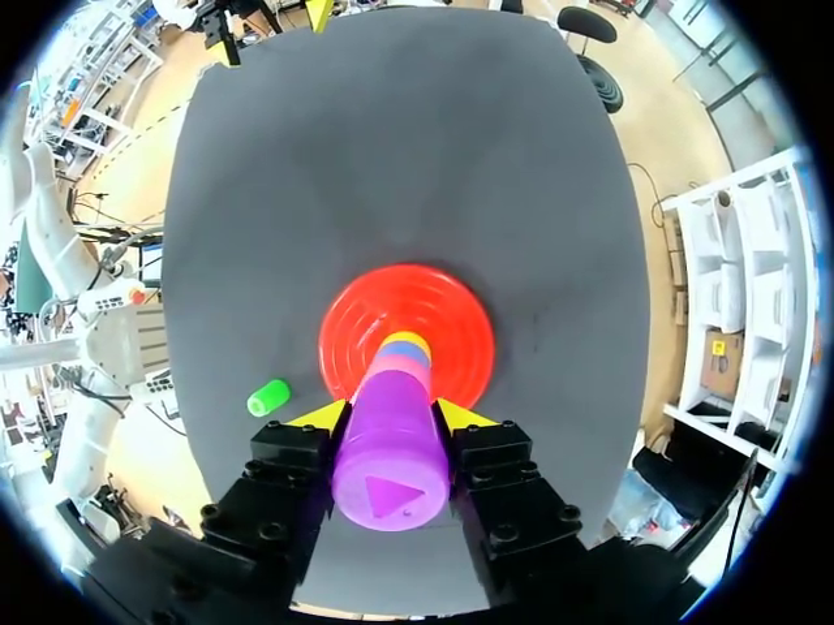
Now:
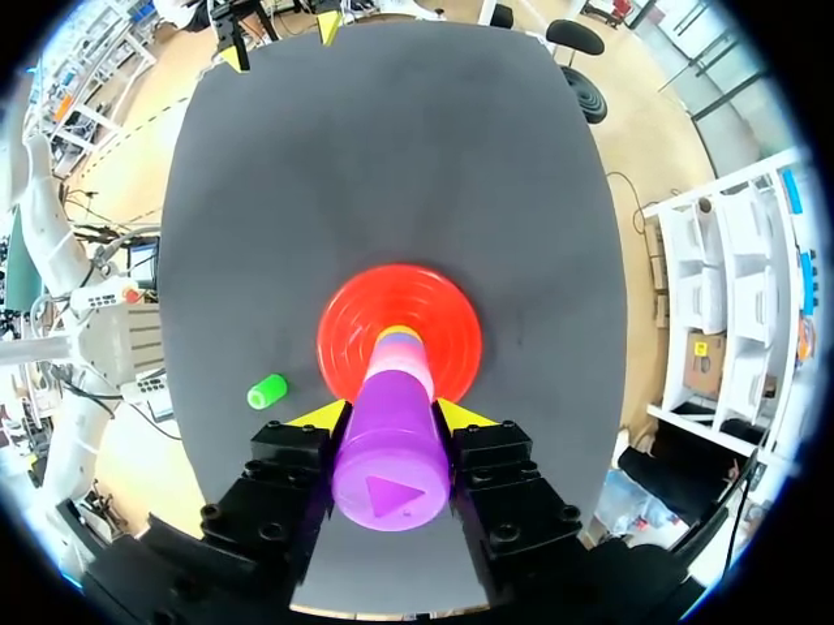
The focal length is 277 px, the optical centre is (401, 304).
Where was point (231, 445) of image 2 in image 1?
[235, 446]
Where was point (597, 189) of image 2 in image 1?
[617, 179]
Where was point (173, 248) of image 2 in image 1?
[176, 251]
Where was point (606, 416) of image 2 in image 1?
[623, 422]
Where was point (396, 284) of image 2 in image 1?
[401, 284]
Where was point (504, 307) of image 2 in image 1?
[518, 308]
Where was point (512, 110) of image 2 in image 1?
[523, 96]
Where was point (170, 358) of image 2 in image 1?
[174, 361]
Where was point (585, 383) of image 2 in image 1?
[603, 388]
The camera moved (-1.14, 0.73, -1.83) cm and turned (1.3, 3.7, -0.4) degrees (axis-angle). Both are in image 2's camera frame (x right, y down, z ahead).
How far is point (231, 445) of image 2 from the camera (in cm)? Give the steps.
Match in image 1: (235, 446)
Lens distortion: too large to triangulate
Estimated depth ≈ 29.3 cm
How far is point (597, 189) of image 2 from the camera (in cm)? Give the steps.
Match in image 1: (617, 179)
Lens distortion: too large to triangulate
Estimated depth ≈ 28.6 cm
